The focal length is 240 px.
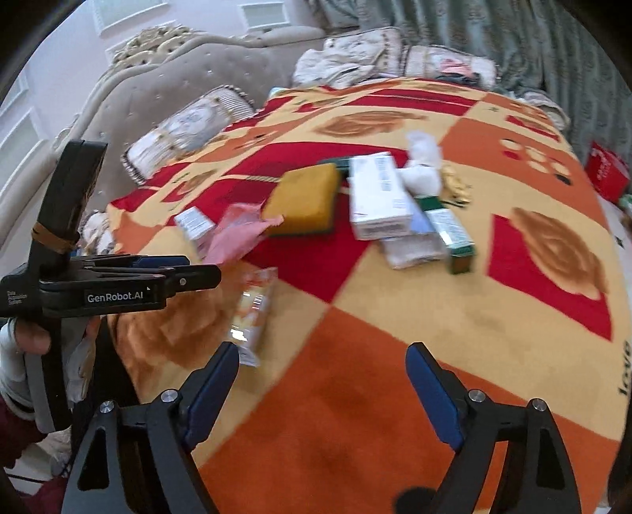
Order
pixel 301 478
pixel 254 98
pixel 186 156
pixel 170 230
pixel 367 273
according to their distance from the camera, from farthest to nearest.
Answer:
pixel 254 98
pixel 186 156
pixel 170 230
pixel 367 273
pixel 301 478

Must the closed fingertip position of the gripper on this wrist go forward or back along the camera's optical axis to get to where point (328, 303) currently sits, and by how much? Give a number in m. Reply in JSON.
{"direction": "forward", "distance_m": 0.052}

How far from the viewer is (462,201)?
0.217m

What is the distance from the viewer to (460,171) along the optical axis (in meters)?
0.249

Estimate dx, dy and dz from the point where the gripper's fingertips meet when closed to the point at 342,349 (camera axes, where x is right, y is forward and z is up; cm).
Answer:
(1.5, 2.9, -0.9)

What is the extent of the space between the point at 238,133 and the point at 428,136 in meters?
0.728

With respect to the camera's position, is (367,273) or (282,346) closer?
(282,346)

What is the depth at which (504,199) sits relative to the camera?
0.673 ft

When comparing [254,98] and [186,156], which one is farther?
[254,98]

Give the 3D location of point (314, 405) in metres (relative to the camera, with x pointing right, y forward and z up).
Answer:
(-0.002, 0.139, -0.078)

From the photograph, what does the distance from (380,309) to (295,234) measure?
0.370ft

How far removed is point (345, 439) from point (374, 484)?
3.5cm

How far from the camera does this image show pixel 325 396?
0.463 feet

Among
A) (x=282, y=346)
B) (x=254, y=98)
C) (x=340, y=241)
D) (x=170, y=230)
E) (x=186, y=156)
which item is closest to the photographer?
(x=282, y=346)

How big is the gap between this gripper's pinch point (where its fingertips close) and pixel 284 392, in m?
0.047

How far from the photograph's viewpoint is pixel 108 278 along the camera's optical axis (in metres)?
0.093

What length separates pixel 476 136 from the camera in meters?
0.306

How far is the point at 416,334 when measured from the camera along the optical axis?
0.152 m

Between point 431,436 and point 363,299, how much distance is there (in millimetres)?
107

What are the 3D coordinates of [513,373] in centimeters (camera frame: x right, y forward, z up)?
(13.0, 11.5, -6.1)

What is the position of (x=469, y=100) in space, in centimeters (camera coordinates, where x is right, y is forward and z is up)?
(44.7, 46.3, 53.3)

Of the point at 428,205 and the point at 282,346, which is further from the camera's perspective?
the point at 428,205

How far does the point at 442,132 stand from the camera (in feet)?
1.063

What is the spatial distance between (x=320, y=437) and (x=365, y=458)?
0.030 meters

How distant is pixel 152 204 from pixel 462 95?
961 mm

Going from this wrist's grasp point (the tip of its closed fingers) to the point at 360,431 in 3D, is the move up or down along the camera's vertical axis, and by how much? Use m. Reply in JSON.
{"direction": "down", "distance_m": 0.052}

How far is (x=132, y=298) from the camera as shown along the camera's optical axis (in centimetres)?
10.4
